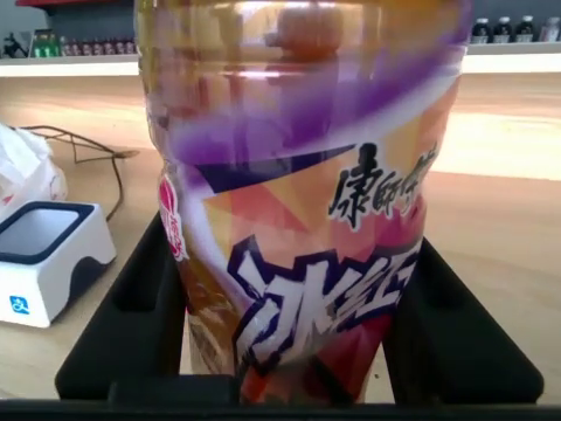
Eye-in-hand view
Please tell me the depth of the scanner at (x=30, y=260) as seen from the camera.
That's 30.3 centimetres.
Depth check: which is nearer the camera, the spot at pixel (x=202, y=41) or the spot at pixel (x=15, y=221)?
The spot at pixel (x=202, y=41) is closest.
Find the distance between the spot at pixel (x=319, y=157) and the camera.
6.5 centimetres or so.
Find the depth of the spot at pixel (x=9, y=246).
The depth is 32.4 centimetres.
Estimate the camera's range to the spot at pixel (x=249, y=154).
Estimated at 6.5 centimetres.
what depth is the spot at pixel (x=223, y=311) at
About 8.3 centimetres from the camera.
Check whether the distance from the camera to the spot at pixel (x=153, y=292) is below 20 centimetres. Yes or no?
yes
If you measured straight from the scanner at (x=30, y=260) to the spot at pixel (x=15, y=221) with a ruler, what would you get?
Estimated: 8.1 centimetres.
